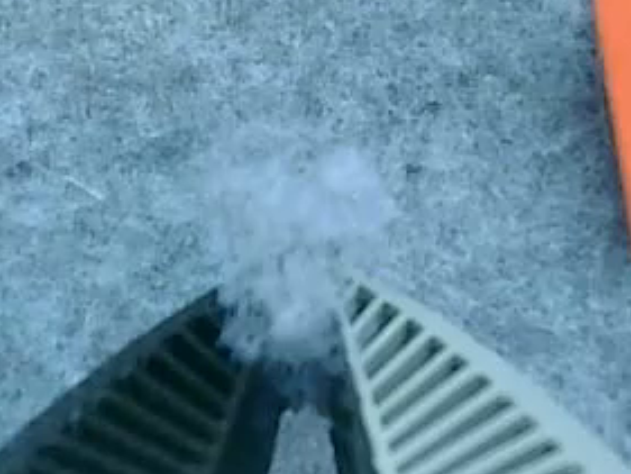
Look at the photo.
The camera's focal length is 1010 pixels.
Query: If I'm looking through this camera, how far away is the spot at pixel (x=582, y=106)? Report lengths in inches.
Result: about 5.0 inches
Query: How far from the camera would you say the spot at pixel (x=55, y=380) is? Report lengths in inches.
Result: about 5.3 inches
Query: Work out how far the spot at pixel (x=335, y=66) is from the camera's viewpoint. Report lengths in inches.
Result: about 5.2 inches
Query: If I'm looking through this camera, how far away is the spot at pixel (x=544, y=304)? Report lengths in inches.
Result: about 5.0 inches
